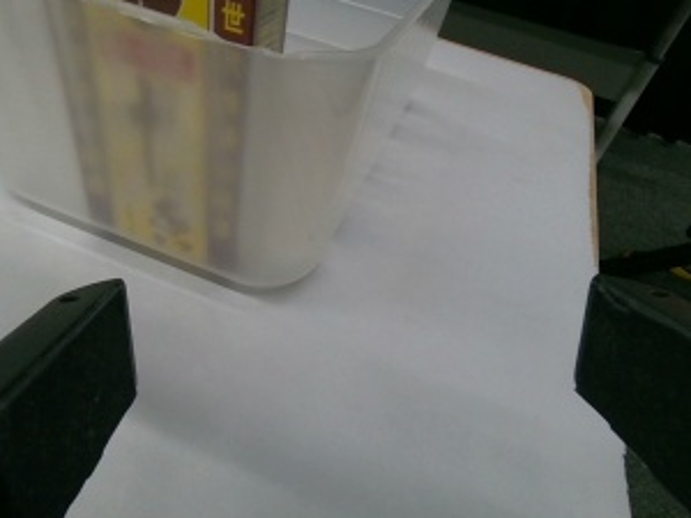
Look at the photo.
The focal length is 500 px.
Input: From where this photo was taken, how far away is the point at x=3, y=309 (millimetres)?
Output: 154
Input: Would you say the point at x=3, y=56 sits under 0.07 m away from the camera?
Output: No.
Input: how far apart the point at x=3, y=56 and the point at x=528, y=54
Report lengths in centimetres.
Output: 179.1
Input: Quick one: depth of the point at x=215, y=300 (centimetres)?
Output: 17.7
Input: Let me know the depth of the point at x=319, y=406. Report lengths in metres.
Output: 0.156
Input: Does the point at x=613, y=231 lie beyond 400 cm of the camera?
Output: No.
